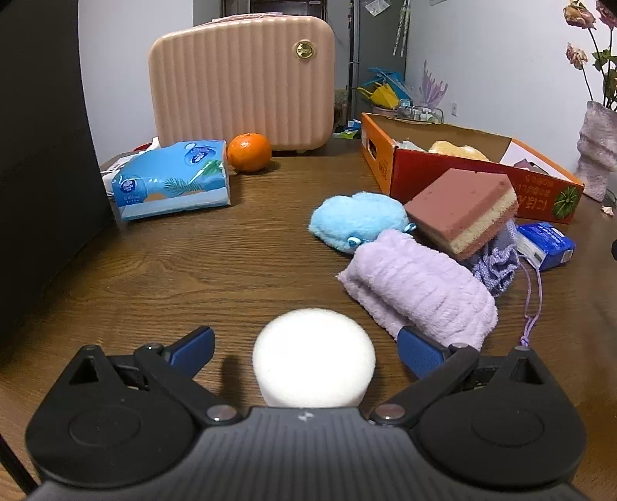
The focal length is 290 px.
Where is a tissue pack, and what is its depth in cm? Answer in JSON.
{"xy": [183, 176], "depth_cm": 27.7}
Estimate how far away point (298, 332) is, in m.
0.132
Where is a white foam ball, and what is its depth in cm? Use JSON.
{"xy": [313, 357], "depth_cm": 12.0}
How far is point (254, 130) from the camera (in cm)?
42.1
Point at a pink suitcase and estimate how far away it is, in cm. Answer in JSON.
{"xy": [228, 77], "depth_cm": 36.4}
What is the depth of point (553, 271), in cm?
22.3
